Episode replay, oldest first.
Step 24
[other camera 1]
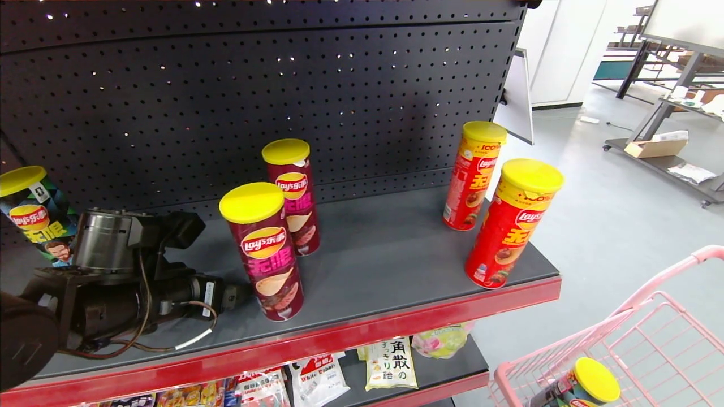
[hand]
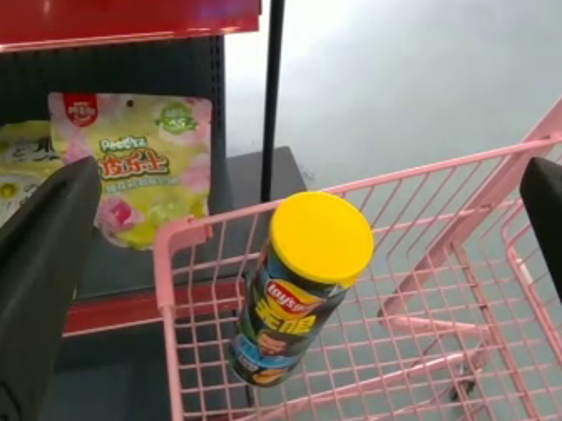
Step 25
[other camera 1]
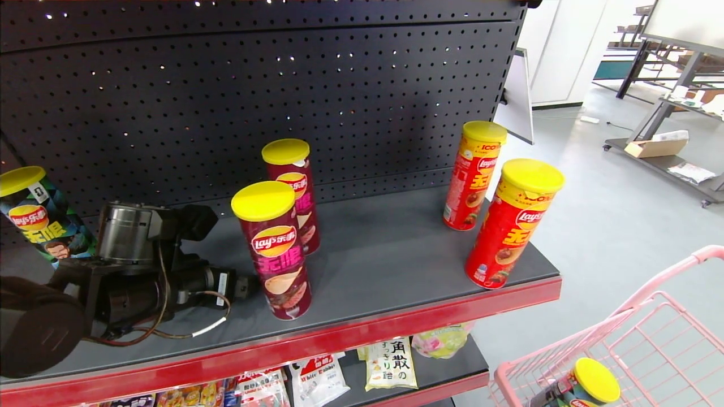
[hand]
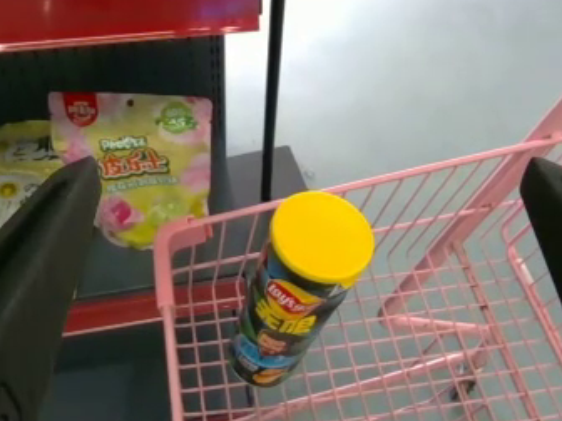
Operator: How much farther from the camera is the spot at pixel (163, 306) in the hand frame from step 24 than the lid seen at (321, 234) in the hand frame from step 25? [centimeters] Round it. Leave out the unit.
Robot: 6
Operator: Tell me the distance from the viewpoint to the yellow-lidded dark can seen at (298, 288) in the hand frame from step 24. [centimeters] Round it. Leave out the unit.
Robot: 35
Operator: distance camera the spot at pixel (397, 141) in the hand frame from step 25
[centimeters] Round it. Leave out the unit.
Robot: 152
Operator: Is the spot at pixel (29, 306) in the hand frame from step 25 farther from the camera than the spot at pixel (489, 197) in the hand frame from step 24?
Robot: no
